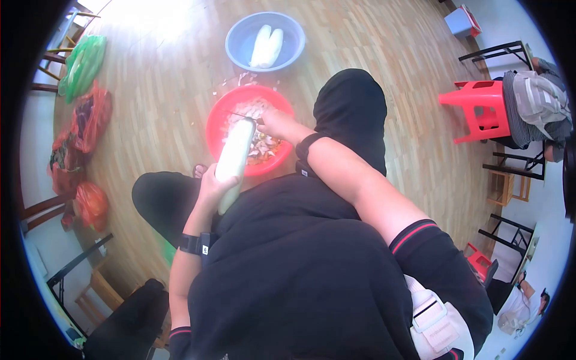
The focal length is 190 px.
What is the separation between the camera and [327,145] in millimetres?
314

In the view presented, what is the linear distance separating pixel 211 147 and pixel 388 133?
775mm

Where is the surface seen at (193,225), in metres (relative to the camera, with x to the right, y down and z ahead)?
(-0.202, 0.094, 0.308)

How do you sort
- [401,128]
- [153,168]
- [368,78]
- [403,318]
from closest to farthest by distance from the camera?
[403,318] < [368,78] < [153,168] < [401,128]

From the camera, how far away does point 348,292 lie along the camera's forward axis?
13.4cm

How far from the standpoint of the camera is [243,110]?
0.661 meters

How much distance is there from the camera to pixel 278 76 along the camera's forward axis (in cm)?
68.1

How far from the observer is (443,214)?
0.960m

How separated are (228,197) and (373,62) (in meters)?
0.876

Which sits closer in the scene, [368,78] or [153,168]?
[368,78]

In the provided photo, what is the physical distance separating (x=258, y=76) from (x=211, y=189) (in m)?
0.548

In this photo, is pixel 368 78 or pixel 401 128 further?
pixel 401 128

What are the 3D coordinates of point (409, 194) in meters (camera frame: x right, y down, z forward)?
(0.613, 0.097, 0.875)

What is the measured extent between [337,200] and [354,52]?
0.785 meters

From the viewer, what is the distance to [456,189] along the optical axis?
95.1cm

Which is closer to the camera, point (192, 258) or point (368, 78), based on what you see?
point (192, 258)

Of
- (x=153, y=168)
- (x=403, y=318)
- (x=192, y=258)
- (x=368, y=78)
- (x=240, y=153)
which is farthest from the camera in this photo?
(x=153, y=168)

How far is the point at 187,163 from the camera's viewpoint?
0.662 metres

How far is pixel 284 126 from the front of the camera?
385 millimetres

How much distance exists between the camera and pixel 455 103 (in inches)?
33.28

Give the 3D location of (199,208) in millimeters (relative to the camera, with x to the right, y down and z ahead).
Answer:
(-191, 61, 320)

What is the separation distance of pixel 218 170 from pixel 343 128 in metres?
0.275

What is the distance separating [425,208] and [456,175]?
1.278 feet
